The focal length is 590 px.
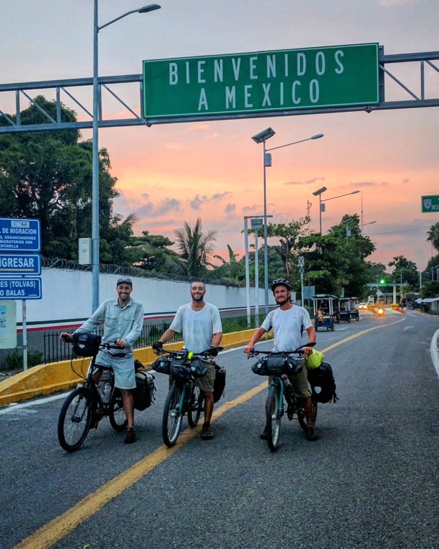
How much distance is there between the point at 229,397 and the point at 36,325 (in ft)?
32.4

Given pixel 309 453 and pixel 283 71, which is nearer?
pixel 309 453

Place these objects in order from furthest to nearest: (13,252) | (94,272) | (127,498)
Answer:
(94,272) > (13,252) > (127,498)

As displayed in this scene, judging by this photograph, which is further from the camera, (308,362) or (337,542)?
(308,362)

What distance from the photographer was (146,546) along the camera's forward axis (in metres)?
3.71

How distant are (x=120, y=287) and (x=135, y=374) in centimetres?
100

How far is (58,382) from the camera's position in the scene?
413 inches

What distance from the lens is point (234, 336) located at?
22047 mm

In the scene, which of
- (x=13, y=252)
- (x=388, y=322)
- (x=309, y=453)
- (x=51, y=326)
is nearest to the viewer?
(x=309, y=453)

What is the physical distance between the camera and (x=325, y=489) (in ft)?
15.7

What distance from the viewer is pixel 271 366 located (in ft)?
19.9

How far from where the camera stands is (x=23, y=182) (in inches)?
1137

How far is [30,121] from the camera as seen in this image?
30.8m

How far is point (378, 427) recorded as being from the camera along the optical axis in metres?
7.10

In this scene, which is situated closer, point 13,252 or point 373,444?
point 373,444

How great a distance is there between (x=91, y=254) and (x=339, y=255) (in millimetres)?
35454

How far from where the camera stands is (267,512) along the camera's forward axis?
426 cm

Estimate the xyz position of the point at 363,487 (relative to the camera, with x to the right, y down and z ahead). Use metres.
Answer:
(1.17, 1.73, 4.81)

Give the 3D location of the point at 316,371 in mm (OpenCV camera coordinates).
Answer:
(1097, 1091, 6695)

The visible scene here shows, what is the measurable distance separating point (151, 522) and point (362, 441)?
9.97 feet

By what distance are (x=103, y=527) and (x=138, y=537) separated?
1.07 ft

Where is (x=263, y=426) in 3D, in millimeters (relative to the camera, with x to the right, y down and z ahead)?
(526, 1829, 7133)

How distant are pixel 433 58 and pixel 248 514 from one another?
10217mm
